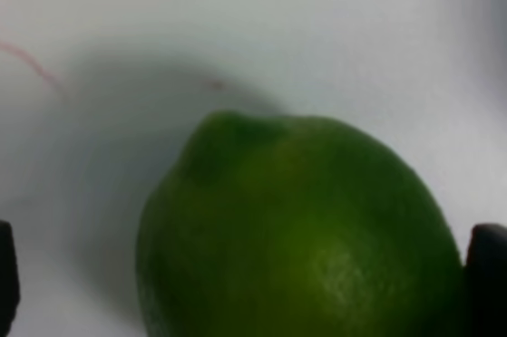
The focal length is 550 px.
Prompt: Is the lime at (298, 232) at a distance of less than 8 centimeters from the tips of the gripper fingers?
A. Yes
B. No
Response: A. Yes

